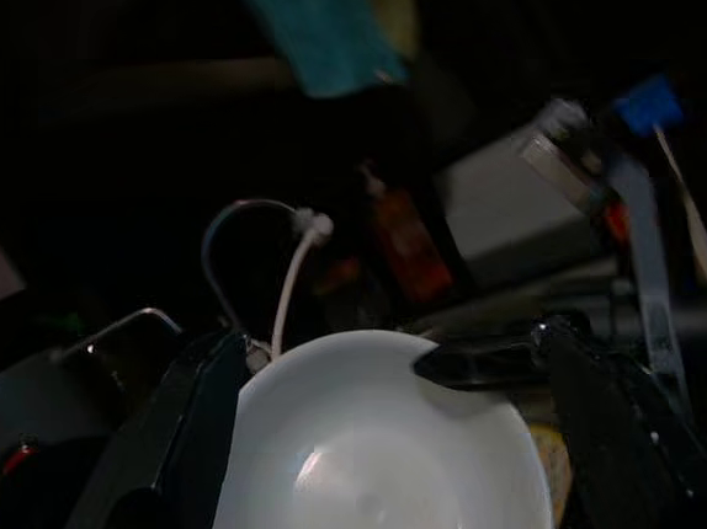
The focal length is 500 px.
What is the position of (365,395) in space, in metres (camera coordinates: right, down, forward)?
(0.005, 0.058, 0.218)

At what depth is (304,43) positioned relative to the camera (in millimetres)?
523

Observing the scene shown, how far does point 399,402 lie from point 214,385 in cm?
14.4

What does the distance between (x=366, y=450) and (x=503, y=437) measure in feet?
0.188

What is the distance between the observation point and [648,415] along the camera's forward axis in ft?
0.237

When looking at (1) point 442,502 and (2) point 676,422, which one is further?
(1) point 442,502

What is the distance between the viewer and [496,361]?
0.670 feet

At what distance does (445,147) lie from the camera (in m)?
0.941

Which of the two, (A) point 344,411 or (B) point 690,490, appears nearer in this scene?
(B) point 690,490

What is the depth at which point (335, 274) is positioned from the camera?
88.7 centimetres

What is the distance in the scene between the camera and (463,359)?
0.700 ft

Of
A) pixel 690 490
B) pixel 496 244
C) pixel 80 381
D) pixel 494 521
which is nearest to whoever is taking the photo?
pixel 690 490

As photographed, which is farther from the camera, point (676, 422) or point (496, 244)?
point (496, 244)

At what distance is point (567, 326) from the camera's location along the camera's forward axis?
0.100 metres

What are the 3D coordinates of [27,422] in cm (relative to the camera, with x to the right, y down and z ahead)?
(-30.0, 14.6, 45.3)

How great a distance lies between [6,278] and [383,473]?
0.561m

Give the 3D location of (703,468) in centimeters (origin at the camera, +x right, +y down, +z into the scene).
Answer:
(4.7, 2.7, 6.5)

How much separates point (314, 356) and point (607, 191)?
128 millimetres

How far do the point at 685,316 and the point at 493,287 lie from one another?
642 mm

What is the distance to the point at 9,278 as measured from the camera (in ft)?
1.896

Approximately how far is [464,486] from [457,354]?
0.177ft

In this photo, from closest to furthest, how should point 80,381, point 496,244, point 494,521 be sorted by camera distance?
point 494,521
point 80,381
point 496,244

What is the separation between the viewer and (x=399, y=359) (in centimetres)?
21.2
